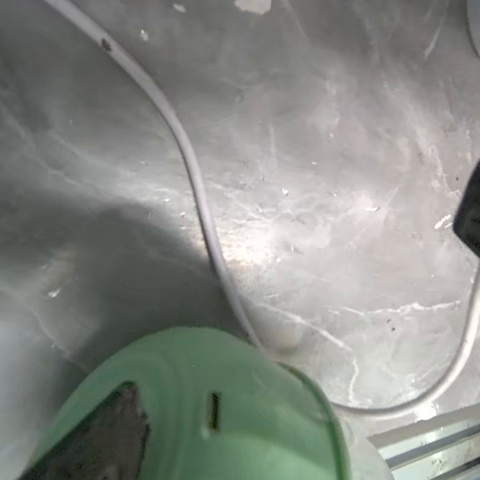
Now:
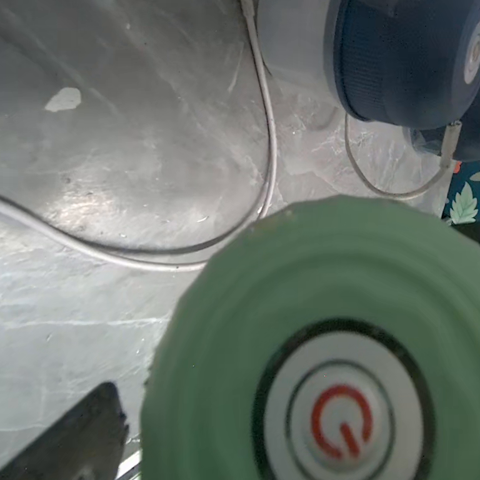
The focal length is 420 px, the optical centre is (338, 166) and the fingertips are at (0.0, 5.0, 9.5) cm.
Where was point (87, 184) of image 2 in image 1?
[259, 110]
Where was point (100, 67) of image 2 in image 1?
out of view
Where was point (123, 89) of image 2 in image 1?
[314, 11]
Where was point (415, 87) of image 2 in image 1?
out of view
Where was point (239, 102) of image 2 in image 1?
[435, 73]
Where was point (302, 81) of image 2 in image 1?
out of view
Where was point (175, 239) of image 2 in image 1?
[338, 221]
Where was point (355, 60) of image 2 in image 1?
out of view
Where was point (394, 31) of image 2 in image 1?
out of view
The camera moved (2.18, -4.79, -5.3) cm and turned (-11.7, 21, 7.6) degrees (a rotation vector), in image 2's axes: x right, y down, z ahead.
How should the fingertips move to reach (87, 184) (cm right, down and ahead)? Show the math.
In image 1: (259, 110)
Lens distortion: small
Corrected for the turn = (259, 110) rotated by (11.7, -21, -7.6) degrees = (54, 27)
Disparity in y = 27 − 184 = -157 px
Pixels from centre = 27 − 166 = -139 px
Depth = (focal length × move down − pixels from centre × move ahead) / disparity = (420 × (-4.79) − (-139) × (-5.3)) / (-157) = (-2011.8 − 736.7) / (-157) = -2748.5 / (-157) = 17.5 cm
Right of the camera = (x − centre x) × depth / focal length = (87 − 338) × 17.5 / 420 = -10.5 cm
Down from the camera = (y − centre y) × depth / focal length = (184 − 166) × 17.5 / 420 = 0.8 cm
Offset = (right, down, depth) − fingertips = (-10.5, 0.8, 17.5) − (0.0, 5.0, 9.5) = (-10.5, -4.2, 8.0) cm
Between the fingers? no
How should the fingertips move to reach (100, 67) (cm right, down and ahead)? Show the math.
In image 1: out of view, so can't triangulate
Depth by eye ≈ 17.2 cm
Right of the camera ≈ -9.7 cm
Down from the camera ≈ -3.8 cm
Offset = (right, down, depth) − fingertips = (-9.7, -3.8, 17.2) − (0.0, 5.0, 9.5) = (-9.7, -8.8, 7.7) cm
Between the fingers? no
